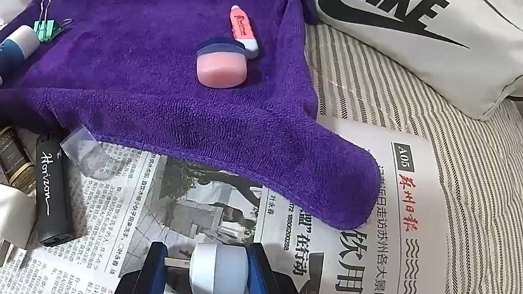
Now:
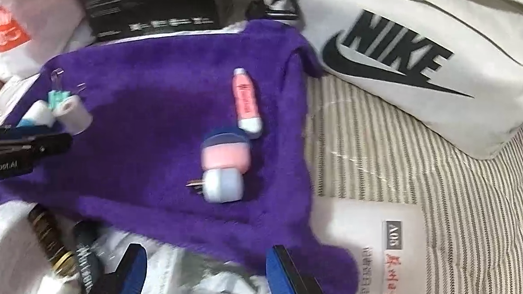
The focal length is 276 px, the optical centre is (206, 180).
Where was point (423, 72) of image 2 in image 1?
[420, 19]
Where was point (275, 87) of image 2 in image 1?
[273, 21]
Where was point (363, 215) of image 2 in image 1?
[369, 135]
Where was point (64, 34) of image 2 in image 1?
out of view
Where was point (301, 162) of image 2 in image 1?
[305, 67]
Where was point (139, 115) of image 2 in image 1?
[127, 38]
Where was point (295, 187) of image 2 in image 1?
[302, 83]
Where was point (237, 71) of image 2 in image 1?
[234, 7]
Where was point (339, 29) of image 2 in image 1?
out of view
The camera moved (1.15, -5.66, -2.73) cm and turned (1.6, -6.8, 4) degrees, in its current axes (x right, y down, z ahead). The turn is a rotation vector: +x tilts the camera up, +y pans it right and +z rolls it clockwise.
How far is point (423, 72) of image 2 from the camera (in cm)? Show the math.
Same point in image 1: (420, 19)
Lens distortion: too large to triangulate
Estimated depth ≈ 15.7 cm
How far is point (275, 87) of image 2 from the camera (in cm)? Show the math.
Same point in image 1: (273, 21)
Lens distortion: too large to triangulate
Estimated depth ≈ 24.2 cm
